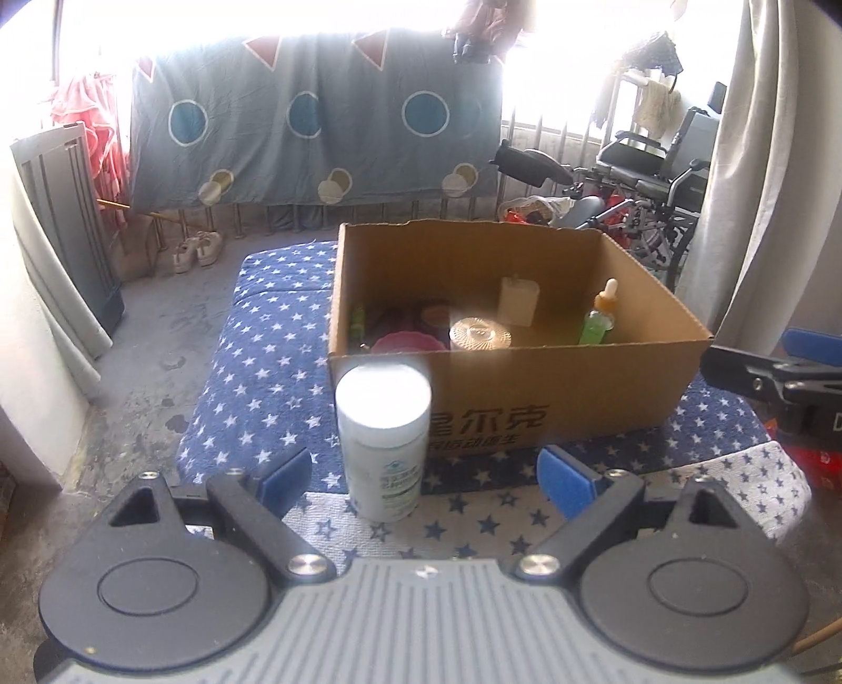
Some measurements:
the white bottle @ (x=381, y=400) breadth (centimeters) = 5
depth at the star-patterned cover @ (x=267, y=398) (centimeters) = 36
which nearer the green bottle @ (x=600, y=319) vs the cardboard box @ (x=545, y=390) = cardboard box
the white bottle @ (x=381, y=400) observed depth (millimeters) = 215
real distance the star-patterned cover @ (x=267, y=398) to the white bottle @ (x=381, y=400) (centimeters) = 19
